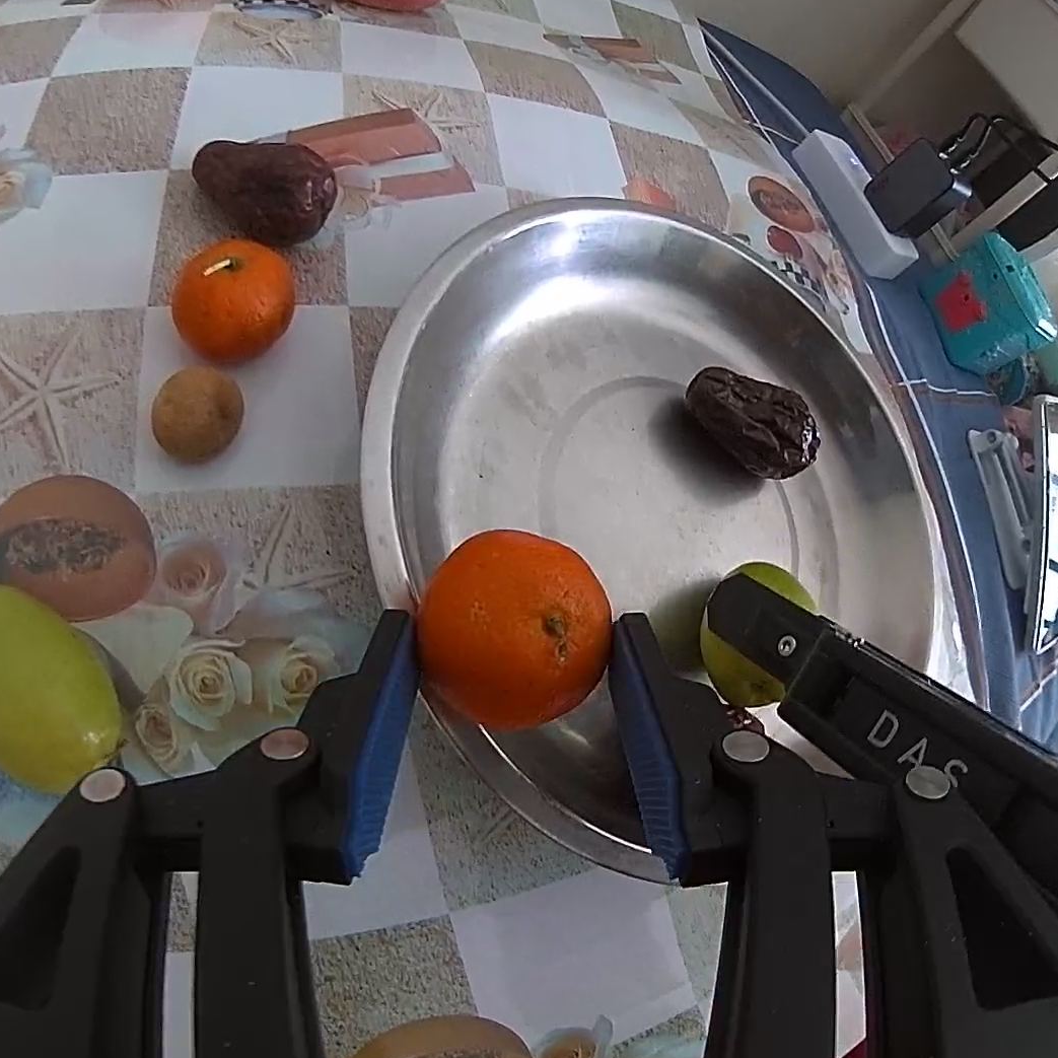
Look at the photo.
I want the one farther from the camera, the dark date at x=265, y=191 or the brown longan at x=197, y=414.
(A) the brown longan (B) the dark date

(B) the dark date

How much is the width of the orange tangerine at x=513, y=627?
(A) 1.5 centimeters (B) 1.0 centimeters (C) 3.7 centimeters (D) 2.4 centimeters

(C) 3.7 centimeters

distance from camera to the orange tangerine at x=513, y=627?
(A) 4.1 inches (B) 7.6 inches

(A) 4.1 inches

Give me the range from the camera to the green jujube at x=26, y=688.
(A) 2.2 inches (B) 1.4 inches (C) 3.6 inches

(C) 3.6 inches

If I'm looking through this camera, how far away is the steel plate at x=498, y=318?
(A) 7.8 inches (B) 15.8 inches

(A) 7.8 inches

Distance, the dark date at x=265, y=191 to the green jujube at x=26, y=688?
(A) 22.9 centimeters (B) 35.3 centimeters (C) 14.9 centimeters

(C) 14.9 centimeters

